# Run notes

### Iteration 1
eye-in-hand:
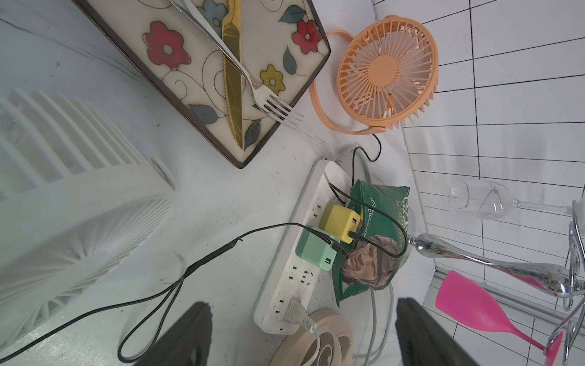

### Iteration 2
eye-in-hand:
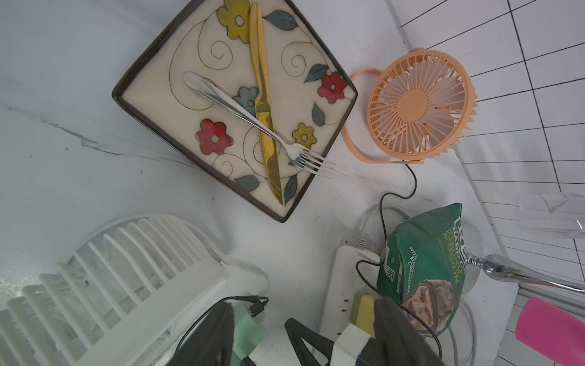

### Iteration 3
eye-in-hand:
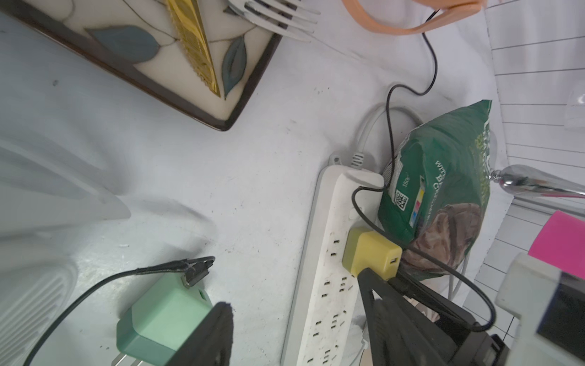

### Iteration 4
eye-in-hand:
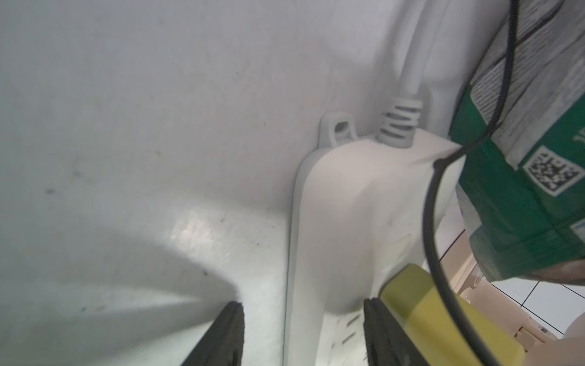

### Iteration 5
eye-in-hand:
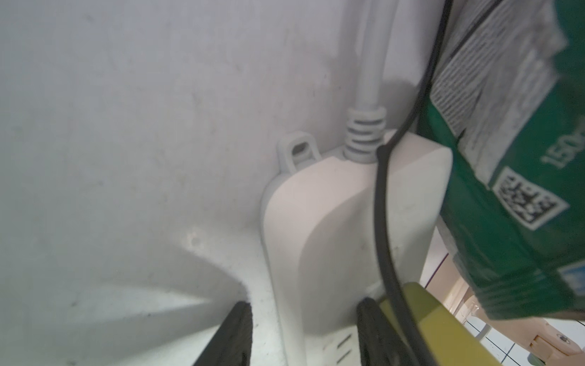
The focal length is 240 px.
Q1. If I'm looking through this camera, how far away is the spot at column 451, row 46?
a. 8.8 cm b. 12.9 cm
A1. a.

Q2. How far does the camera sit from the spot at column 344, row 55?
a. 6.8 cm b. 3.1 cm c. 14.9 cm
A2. a.

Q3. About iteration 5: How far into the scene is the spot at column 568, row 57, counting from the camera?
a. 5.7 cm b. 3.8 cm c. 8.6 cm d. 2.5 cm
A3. a.

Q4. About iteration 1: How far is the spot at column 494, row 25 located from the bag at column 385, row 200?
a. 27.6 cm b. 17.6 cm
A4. a.

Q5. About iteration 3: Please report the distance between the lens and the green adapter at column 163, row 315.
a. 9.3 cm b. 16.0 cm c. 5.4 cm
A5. b.

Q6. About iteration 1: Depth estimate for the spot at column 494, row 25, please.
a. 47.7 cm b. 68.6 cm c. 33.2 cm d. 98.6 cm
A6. c.

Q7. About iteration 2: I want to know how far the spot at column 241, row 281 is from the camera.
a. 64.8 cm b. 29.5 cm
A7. b.

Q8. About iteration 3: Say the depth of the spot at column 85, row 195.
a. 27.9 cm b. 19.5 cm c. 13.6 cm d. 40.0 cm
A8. c.

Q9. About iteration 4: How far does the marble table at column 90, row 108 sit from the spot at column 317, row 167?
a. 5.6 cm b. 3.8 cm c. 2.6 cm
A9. a.

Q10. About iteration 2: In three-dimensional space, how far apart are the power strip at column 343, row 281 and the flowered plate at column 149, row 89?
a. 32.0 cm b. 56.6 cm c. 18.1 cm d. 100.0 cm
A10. a.

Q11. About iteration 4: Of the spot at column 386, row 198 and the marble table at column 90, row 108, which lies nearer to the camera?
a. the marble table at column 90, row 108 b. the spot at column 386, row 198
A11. a.

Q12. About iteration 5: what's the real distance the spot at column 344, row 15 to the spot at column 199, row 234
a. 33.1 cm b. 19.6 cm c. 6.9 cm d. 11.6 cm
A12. c.

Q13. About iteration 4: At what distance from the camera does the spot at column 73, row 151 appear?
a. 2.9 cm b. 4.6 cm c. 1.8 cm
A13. b.

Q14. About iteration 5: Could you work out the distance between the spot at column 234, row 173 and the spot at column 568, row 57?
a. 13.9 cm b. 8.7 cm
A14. b.

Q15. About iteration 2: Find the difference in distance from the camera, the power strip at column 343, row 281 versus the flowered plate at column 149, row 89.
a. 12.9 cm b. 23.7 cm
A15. a.

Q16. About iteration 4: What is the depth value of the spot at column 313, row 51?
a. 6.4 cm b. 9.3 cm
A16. a.

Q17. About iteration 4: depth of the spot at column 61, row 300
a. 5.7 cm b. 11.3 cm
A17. a.

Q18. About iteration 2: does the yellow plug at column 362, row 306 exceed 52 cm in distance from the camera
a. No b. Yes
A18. a.

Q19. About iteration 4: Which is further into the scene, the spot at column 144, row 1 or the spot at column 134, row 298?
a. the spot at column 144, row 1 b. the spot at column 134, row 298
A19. b.

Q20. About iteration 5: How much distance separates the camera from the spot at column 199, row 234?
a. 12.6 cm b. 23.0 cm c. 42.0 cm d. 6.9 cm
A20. d.

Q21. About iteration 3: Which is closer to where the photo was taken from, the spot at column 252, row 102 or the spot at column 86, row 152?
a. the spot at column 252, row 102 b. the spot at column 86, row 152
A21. b.

